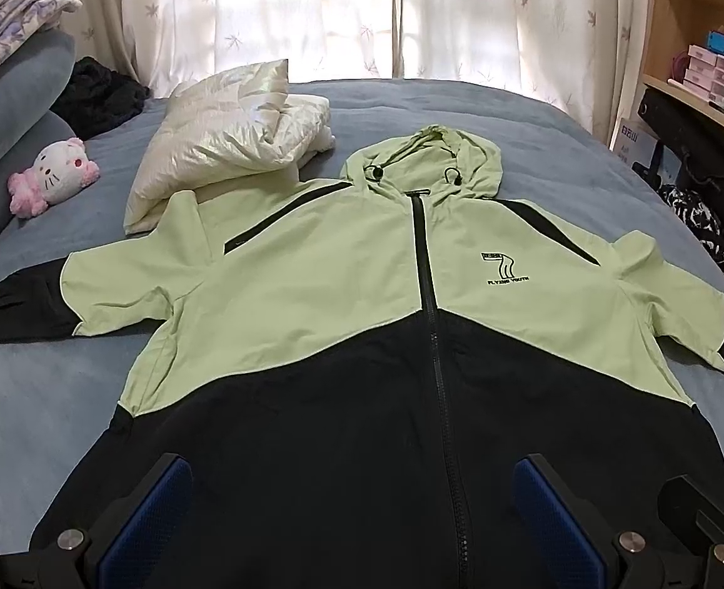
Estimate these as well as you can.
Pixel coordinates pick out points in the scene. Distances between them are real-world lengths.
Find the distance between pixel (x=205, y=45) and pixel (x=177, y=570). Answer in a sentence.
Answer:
Between pixel (x=205, y=45) and pixel (x=177, y=570), the distance is 154.4 cm.
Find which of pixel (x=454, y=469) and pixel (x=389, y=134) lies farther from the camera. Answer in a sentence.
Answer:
Of pixel (x=454, y=469) and pixel (x=389, y=134), the one farther from the camera is pixel (x=389, y=134).
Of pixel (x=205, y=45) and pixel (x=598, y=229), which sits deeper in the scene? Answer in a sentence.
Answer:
As for pixel (x=205, y=45) and pixel (x=598, y=229), the farther away is pixel (x=205, y=45).
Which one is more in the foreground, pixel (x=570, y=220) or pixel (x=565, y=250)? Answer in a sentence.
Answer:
Of the two, pixel (x=570, y=220) and pixel (x=565, y=250), the one nearest the camera is pixel (x=565, y=250).
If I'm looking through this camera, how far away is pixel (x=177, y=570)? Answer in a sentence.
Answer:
The photo places pixel (x=177, y=570) at a depth of 17.5 cm.
